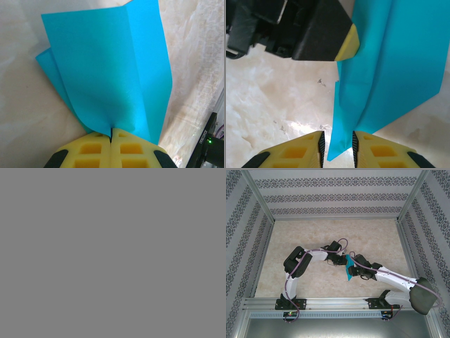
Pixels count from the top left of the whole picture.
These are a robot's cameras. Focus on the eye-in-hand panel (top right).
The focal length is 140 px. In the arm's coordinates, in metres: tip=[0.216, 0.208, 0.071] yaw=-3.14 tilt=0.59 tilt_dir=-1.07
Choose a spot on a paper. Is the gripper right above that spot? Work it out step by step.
Paper: at (390, 62)
Where the gripper would land: (355, 121)
Offset right in the image ≈ 0.038 m
Offset up in the image ≈ 0.063 m
Image right, in the arm's axes = (cos(yaw), sin(yaw)) = (cos(-3.14), sin(-3.14)) = (-1.000, -0.002)
Image up, in the arm's axes = (-sin(yaw), cos(yaw)) = (0.002, -1.000)
Move = offset right · image right + offset up · image up = 0.038 · (-1.000, -0.002) + 0.063 · (0.002, -1.000) = (-0.038, -0.063) m
New position = tip + move = (0.216, 0.208) + (-0.038, -0.063) = (0.178, 0.145) m
Length of the move = √((-0.038)² + (-0.063)²) = 0.074 m
Lined up (within 0.02 m)? 0.074 ≥ 0.02, so no
